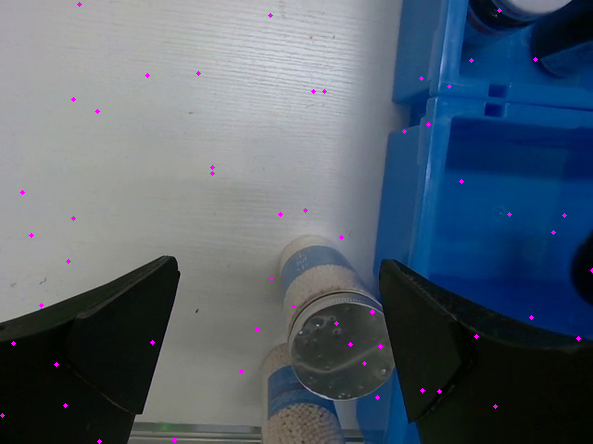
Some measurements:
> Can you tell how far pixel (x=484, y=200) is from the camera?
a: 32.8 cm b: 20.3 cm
a
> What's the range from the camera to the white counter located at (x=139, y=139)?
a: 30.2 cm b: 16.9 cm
a
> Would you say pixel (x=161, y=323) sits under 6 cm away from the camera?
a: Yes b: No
b
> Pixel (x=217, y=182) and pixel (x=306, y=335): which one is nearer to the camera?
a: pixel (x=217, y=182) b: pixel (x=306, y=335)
b
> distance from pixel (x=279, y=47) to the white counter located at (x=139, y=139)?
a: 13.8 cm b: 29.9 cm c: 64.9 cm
a
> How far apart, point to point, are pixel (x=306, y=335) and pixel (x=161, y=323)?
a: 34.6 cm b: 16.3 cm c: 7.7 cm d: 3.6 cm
c
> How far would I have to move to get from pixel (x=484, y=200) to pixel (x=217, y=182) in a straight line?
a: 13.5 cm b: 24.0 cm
b
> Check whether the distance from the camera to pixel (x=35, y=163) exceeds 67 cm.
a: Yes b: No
b
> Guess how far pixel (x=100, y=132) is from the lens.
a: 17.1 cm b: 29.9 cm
b
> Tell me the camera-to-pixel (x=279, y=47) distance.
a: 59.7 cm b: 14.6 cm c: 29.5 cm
c
